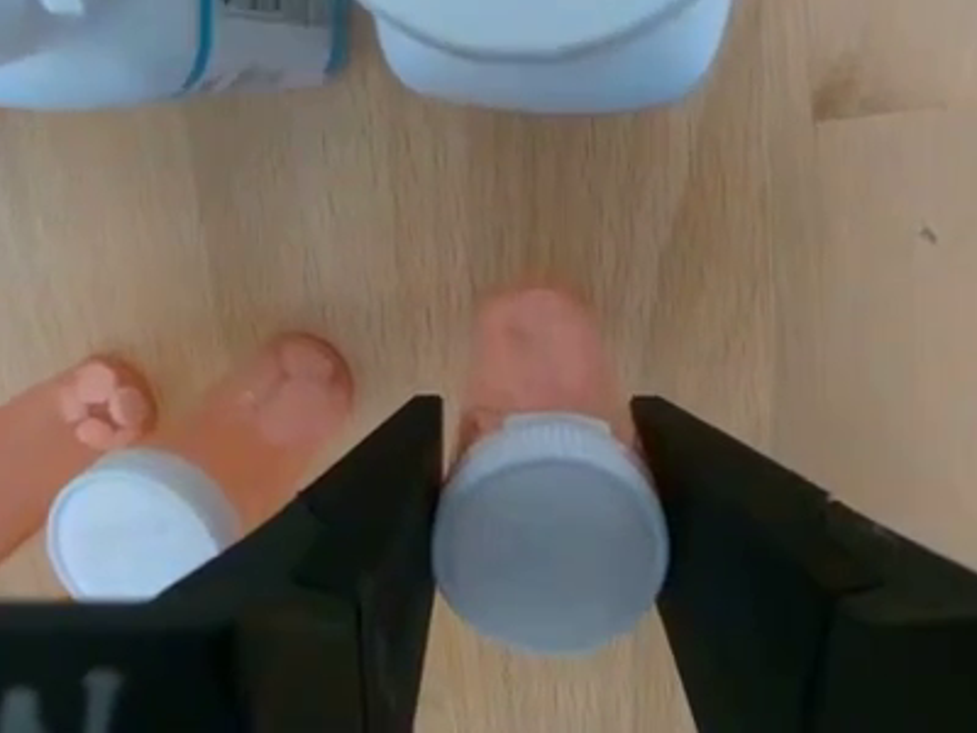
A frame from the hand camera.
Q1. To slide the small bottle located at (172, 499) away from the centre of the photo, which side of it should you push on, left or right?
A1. Right.

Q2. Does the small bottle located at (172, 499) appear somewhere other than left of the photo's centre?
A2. No.

